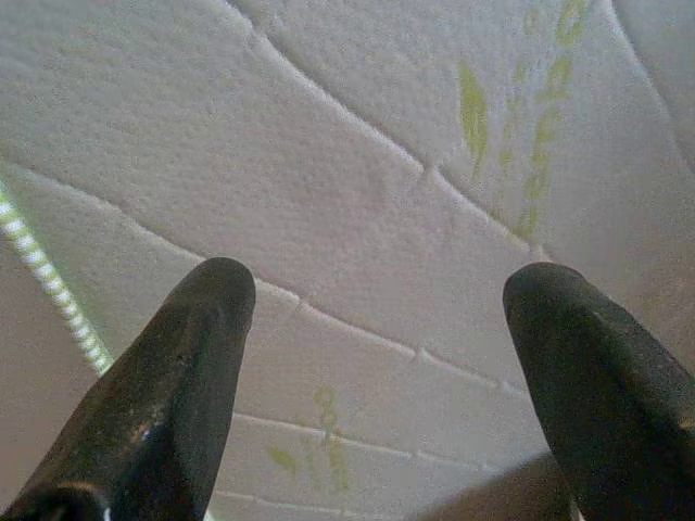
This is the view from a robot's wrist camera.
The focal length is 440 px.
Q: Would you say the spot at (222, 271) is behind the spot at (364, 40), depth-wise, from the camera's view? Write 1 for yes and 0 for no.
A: 0
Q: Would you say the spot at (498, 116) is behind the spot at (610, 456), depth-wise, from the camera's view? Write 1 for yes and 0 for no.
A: 1
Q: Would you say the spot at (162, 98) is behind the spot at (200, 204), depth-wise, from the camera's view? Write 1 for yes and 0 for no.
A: 0
